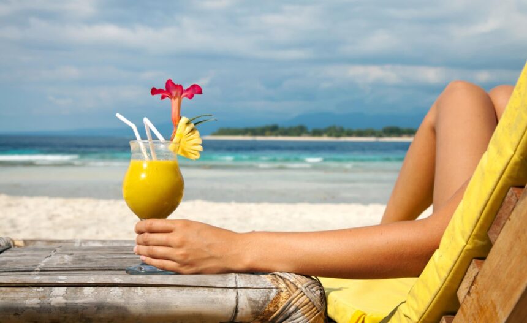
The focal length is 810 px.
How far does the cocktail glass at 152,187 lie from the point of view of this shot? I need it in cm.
Approximately 112.9 centimetres.
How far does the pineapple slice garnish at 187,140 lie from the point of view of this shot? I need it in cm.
Approximately 112.1 centimetres.
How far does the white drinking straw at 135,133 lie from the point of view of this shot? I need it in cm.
Approximately 114.6 centimetres.
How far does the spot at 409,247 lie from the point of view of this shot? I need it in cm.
Approximately 106.2 centimetres.
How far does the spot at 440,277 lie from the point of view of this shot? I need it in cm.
Approximately 94.8 centimetres.
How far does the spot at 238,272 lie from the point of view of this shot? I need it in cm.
Approximately 108.1 centimetres.
